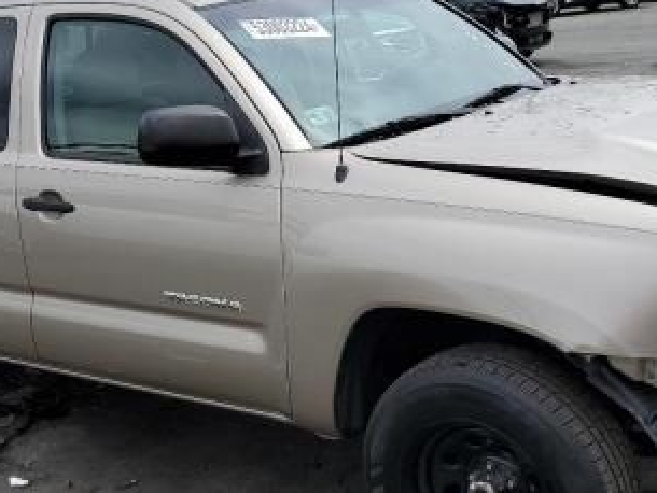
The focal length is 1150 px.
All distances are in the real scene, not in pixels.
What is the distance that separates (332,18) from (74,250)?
1211 millimetres

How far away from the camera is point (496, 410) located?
3.03m

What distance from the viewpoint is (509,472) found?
3.20 meters

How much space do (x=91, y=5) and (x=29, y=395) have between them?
214cm

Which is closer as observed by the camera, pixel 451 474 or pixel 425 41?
pixel 451 474

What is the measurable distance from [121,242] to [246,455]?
3.87ft

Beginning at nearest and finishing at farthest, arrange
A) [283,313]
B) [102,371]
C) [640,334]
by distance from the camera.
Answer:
[640,334] → [283,313] → [102,371]

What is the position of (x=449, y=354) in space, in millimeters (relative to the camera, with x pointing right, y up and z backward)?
(333, -298, -3200)

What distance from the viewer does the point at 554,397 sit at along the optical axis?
3004 millimetres

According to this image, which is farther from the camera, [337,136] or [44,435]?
[44,435]

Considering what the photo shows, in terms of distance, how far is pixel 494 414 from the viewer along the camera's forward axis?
3.04 meters

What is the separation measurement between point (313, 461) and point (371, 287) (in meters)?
1.42

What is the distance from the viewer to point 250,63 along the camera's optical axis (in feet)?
12.0

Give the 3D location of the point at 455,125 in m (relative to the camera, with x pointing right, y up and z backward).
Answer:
(0.40, 0.38, -3.64)

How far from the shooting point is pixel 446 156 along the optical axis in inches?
129

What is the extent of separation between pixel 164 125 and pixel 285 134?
1.30ft

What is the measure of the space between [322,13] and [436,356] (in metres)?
1.45

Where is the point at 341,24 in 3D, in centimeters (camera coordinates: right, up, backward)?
(5, 80, -412)

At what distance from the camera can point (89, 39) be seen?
4.04 m

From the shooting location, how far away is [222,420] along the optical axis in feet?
16.0

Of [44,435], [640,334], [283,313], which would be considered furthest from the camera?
[44,435]

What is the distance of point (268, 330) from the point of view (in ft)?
11.6

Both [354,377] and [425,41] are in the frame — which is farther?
[425,41]
